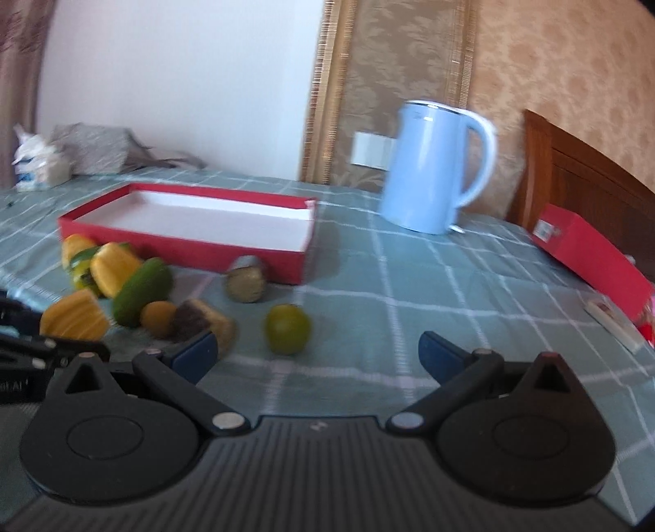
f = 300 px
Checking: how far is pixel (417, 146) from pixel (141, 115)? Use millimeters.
903 millimeters.
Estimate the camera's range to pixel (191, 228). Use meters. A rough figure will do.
0.38 meters.
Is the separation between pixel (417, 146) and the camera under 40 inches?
Yes.
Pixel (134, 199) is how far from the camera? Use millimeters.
448 millimeters.
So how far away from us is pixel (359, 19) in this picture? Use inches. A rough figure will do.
25 inches.
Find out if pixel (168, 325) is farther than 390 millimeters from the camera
No.
